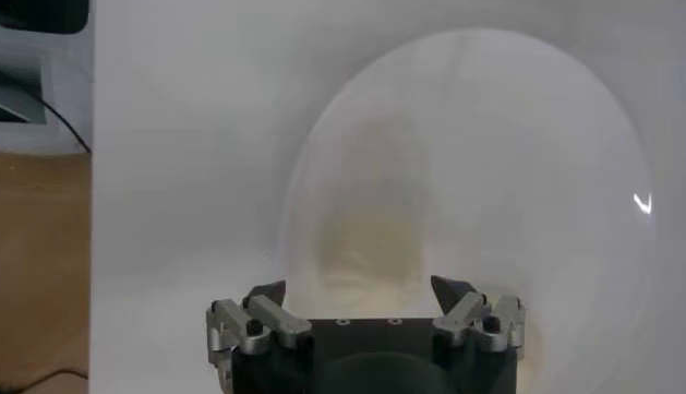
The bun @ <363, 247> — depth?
That's 27.5 cm.
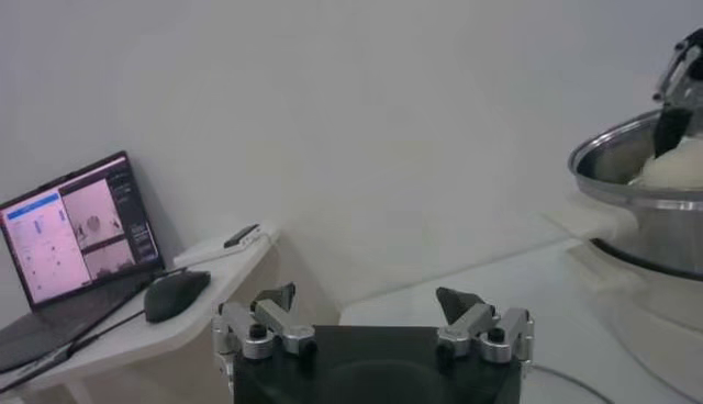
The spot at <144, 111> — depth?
That's 69.3 cm.
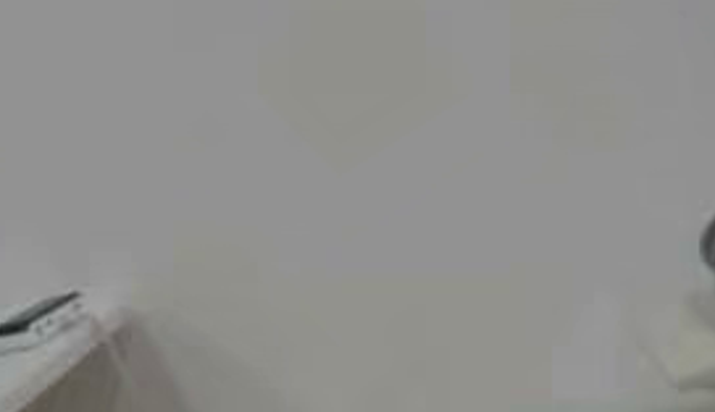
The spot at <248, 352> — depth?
That's 76.4 cm.
